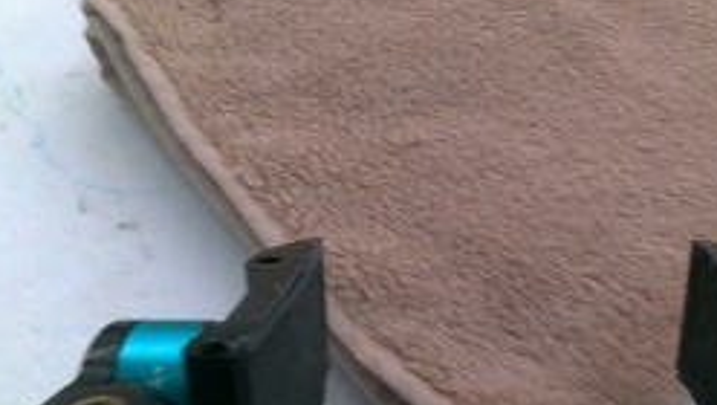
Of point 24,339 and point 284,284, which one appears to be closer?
point 284,284

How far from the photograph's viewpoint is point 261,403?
7.2 cm

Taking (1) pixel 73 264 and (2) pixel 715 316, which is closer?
(2) pixel 715 316

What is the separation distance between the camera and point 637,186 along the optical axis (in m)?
0.15

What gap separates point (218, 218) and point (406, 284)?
62mm

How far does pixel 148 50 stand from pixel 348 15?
0.06 m

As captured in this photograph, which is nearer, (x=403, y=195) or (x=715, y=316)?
(x=715, y=316)

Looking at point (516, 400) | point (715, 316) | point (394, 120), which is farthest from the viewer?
point (394, 120)

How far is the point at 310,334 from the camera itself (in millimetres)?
90

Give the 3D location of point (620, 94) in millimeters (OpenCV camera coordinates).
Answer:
(72, -30, 167)

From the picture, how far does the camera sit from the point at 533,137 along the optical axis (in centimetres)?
15.8

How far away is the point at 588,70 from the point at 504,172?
47mm

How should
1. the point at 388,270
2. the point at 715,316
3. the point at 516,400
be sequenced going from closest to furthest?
the point at 715,316 < the point at 516,400 < the point at 388,270

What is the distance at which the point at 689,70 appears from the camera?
0.563 ft

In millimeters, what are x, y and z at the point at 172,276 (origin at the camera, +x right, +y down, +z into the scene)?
(-45, 19, 160)

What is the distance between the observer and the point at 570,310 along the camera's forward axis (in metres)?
0.13

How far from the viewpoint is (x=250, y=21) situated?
188 millimetres

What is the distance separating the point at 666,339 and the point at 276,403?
0.241 ft

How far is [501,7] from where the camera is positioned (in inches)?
7.43

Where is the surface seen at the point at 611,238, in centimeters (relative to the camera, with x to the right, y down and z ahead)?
(5.7, 0.8, 13.6)

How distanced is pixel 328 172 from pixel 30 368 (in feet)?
0.26

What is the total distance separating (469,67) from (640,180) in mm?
56

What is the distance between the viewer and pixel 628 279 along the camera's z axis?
124 millimetres
